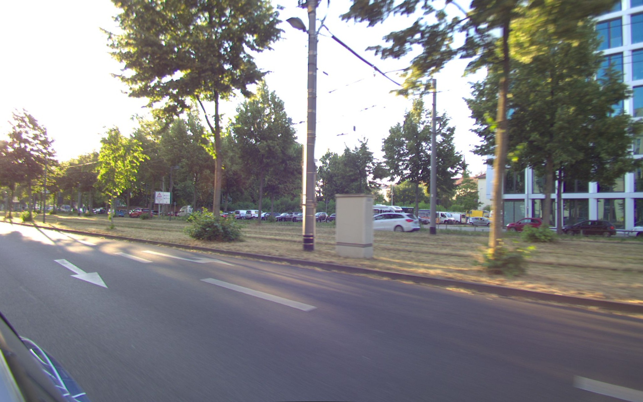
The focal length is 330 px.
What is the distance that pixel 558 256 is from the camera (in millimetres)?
10521

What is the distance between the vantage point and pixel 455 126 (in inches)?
1127

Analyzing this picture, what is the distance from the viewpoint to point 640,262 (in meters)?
9.37

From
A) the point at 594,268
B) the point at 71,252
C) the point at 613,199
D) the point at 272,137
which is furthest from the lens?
the point at 613,199

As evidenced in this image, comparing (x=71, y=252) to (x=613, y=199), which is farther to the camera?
(x=613, y=199)

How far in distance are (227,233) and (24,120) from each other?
98.7 feet

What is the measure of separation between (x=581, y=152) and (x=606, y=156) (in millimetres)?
8694

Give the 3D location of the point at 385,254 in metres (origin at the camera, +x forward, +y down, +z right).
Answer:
(10.59, 1.68, 2.19)

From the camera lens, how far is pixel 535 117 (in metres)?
14.8

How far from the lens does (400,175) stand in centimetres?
3128

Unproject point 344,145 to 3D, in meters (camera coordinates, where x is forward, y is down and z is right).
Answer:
(21.05, -3.35, 1.78)

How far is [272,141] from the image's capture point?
25674 millimetres

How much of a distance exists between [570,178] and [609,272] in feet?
62.0

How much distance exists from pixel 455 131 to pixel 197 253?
81.0 ft

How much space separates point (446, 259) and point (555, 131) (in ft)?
31.7

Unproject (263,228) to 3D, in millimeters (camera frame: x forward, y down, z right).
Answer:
(25980, 2182, -4152)

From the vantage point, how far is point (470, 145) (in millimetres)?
18070

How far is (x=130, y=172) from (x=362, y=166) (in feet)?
45.0

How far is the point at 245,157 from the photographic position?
2709 cm

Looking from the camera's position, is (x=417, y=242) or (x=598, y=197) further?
(x=598, y=197)

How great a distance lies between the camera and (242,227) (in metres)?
12.9

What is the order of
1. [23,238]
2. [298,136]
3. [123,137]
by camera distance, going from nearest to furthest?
[23,238] → [123,137] → [298,136]

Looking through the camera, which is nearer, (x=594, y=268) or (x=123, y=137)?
(x=594, y=268)
